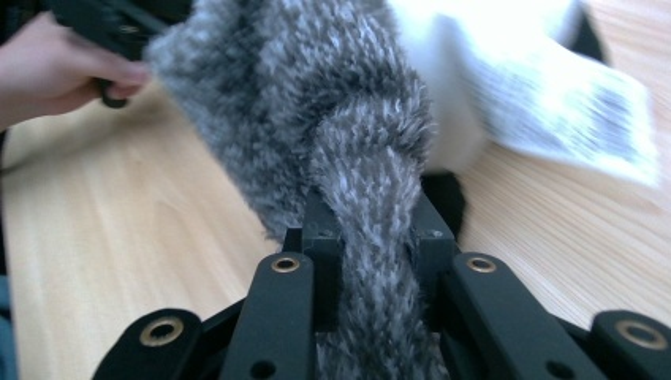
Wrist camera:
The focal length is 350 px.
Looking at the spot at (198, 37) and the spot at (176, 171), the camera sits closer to the spot at (198, 37).
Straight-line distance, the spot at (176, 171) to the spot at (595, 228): twenty-nine centimetres.
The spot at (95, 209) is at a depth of twenty-nine centimetres.
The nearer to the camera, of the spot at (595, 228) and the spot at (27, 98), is the spot at (595, 228).
